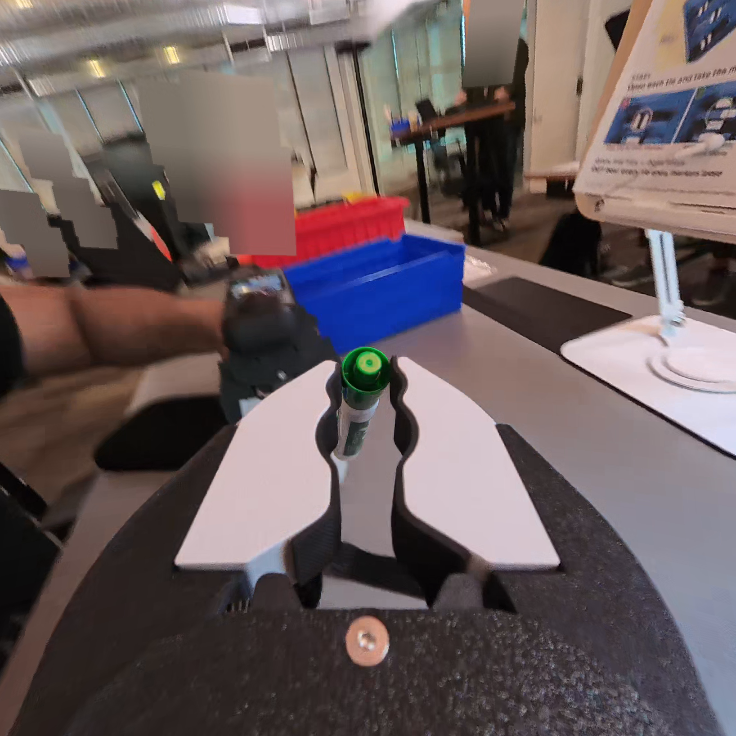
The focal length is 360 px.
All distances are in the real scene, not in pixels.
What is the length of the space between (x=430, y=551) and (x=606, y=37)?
5.87 metres

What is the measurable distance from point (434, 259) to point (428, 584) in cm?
51.2

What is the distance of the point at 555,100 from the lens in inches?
190.19

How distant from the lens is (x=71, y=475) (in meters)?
1.75

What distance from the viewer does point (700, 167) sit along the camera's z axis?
287 mm

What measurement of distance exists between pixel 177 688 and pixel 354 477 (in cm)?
29.7

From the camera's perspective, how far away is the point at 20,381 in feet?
1.21

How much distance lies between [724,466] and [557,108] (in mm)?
6079

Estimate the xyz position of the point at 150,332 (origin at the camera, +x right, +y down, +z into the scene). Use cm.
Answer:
(-22.9, -3.6, 38.4)

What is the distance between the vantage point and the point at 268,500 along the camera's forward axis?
73 millimetres

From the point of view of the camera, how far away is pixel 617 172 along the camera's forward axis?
1.143 feet

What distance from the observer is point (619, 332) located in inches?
17.61

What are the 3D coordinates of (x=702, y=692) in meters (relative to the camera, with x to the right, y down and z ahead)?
(0.045, 0.043, 0.046)

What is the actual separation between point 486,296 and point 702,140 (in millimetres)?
355

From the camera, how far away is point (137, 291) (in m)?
0.40

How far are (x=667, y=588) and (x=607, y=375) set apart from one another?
0.23m

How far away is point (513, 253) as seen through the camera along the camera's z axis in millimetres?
3363

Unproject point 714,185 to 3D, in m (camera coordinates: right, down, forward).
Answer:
(0.256, -0.133, 0.276)
